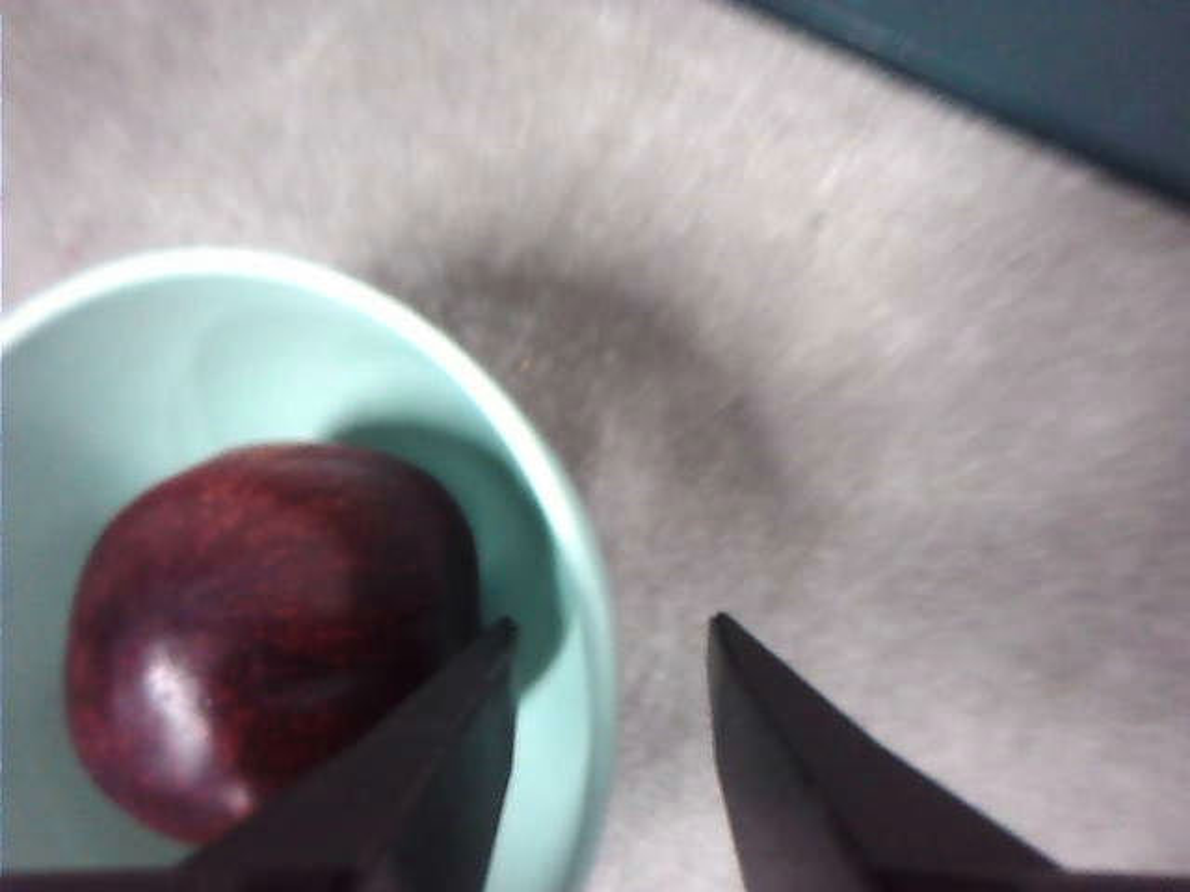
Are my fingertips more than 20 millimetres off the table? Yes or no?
yes
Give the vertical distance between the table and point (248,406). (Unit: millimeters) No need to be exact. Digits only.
20
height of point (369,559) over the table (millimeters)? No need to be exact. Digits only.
45
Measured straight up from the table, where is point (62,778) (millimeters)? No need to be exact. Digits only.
35
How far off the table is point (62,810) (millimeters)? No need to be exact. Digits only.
37
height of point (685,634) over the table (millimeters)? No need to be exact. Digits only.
0
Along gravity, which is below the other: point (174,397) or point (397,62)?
point (397,62)
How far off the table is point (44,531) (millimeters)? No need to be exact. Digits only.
34
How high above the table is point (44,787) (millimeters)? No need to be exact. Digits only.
38
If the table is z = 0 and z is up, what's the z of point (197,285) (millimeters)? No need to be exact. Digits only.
45
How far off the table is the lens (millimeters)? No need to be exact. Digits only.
153
